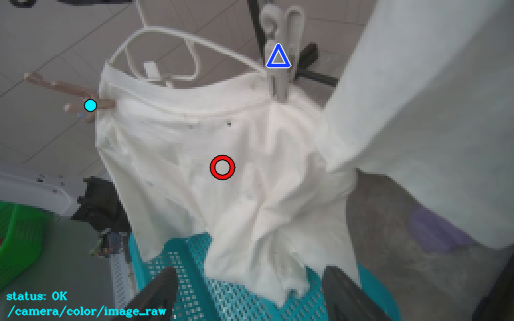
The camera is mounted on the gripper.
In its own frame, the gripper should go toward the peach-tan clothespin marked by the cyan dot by 8.2 in to the left and 2.1 in up.
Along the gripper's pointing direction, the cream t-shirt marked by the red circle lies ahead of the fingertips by 5.5 in.
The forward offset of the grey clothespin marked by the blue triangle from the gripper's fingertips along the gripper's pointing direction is 3.3 in.
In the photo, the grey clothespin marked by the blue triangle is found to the right of the gripper.
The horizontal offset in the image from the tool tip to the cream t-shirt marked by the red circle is 1.4 in to the left.
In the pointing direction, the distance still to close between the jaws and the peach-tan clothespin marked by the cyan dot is 7.1 in.
